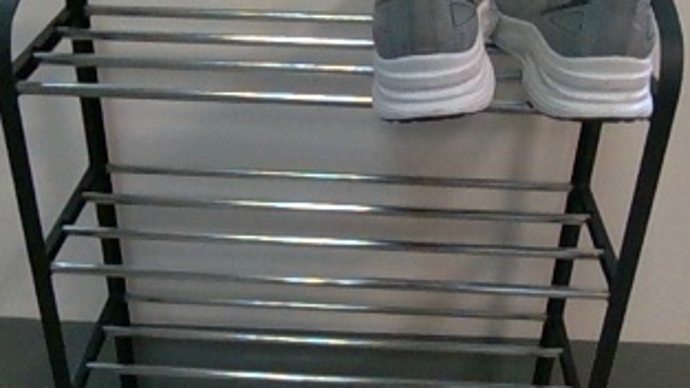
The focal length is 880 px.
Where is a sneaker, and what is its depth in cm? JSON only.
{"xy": [578, 27], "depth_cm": 56.8}
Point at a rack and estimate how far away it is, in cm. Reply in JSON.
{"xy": [351, 303], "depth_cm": 91.6}
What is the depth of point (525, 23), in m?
0.602
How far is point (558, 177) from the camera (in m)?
0.889
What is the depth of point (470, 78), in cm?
58.8
